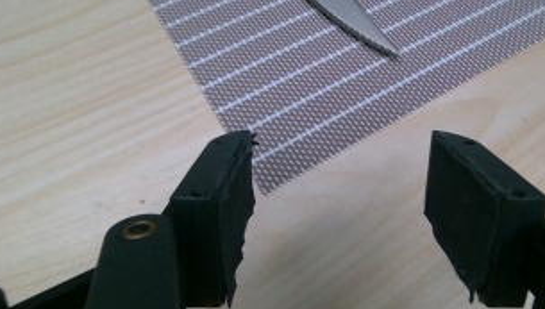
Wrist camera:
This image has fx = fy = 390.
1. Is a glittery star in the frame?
nope
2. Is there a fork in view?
nope
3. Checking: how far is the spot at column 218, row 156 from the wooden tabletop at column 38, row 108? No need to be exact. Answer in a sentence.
It comes to 4 inches.
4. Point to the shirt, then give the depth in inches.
I can't see the shirt here.
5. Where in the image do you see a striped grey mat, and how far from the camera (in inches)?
column 431, row 27, 6 inches
